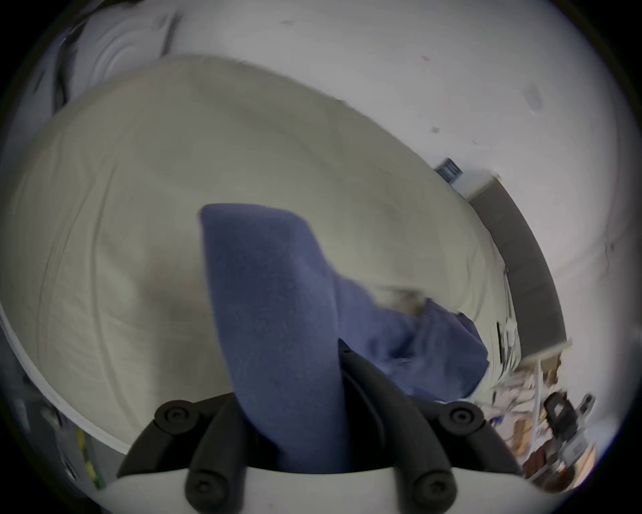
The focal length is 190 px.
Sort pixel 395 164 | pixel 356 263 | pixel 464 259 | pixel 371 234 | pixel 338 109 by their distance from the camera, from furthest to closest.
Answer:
pixel 338 109, pixel 395 164, pixel 464 259, pixel 371 234, pixel 356 263

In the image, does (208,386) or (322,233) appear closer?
(208,386)

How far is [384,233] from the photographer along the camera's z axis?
323 millimetres

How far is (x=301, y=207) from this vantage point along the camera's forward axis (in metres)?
0.256

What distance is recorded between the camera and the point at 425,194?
579 mm

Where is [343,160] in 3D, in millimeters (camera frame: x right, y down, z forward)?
(49, -217, 385)

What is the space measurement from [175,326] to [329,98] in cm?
107.0

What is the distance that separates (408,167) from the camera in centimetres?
65.3

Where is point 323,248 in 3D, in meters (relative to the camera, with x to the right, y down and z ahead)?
(0.003, -0.012, 0.243)

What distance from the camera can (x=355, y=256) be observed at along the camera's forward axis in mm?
263

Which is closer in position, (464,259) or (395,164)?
(464,259)

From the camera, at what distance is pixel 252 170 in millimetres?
244

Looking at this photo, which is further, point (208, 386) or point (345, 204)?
point (345, 204)

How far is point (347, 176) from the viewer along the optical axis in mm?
355

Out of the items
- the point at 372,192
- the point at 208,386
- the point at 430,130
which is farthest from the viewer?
the point at 430,130

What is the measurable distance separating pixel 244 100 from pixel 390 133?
84.7cm

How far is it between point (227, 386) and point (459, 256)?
63.4 cm

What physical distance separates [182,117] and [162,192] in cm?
19.9

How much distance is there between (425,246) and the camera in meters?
0.387

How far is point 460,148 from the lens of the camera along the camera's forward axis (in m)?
0.856

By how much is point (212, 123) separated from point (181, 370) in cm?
36.8

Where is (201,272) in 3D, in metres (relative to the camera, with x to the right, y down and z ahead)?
(-0.115, 0.014, 0.160)

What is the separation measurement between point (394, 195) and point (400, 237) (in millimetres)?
144
